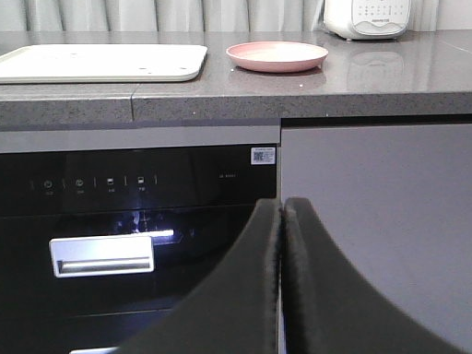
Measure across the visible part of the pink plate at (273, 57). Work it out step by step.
Real size ~ 17.9 cm
Endpoints: (230, 57), (324, 57)
Size in the image = 324 - 230 = 94 px
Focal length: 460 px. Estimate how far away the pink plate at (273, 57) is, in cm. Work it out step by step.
Depth = focal length * real size / size in the image = 460 * 17.9 / 94 = 87.6 cm
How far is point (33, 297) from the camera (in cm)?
80.1
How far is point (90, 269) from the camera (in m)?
0.795
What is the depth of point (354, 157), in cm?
78.1
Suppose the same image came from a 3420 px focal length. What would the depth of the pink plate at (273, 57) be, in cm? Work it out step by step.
Depth = focal length * real size / size in the image = 3420 * 17.9 / 94 = 651.3 cm
